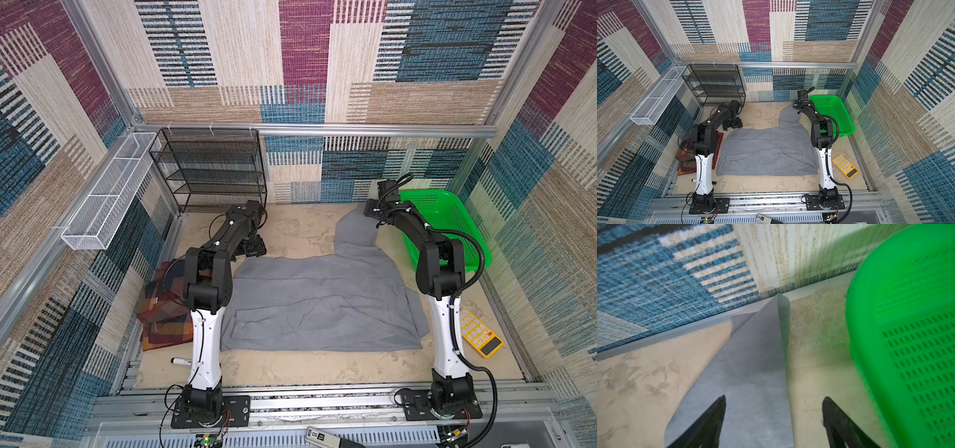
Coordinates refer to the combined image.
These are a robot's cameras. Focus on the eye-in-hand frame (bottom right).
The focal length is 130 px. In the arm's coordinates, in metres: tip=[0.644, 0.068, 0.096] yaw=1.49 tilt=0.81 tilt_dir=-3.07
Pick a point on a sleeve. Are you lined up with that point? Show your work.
Sleeve: pixel (751, 369)
Going straight down, the gripper lands at: (781, 396)
Offset right in the image ≈ -0.040 m
Offset up in the image ≈ 0.032 m
Image right, in the arm's axes = (cos(yaw), sin(yaw)) = (cos(1.49), sin(1.49)) = (0.081, 0.997)
Image up, in the arm's axes = (-sin(yaw), cos(yaw)) = (-0.997, 0.081)
Move = offset right × image right + offset up × image up = -0.040 × (0.081, 0.997) + 0.032 × (-0.997, 0.081) = (-0.035, -0.037) m
Target = tip + move = (0.644, 0.068) + (-0.035, -0.037) = (0.609, 0.031) m
Distance to move = √((-0.035)² + (-0.037)²) = 0.051 m
Lined up (within 0.02 m)? 0.051 ≥ 0.02, so no
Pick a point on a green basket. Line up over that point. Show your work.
Green basket: pixel (907, 321)
Going straight down, the gripper lands at: (781, 396)
Offset right in the image ≈ 0.159 m
Offset up in the image ≈ 0.081 m
Image right, in the arm's axes = (cos(yaw), sin(yaw)) = (cos(1.49), sin(1.49)) = (0.081, 0.997)
Image up, in the arm's axes = (-sin(yaw), cos(yaw)) = (-0.997, 0.081)
Move = offset right × image right + offset up × image up = 0.159 × (0.081, 0.997) + 0.081 × (-0.997, 0.081) = (-0.068, 0.165) m
Target = tip + move = (0.644, 0.068) + (-0.068, 0.165) = (0.576, 0.233) m
Distance to move = √((-0.068)² + 0.165²) = 0.178 m
Lined up before moving (within 0.02 m)? 0.178 ≥ 0.02, so no
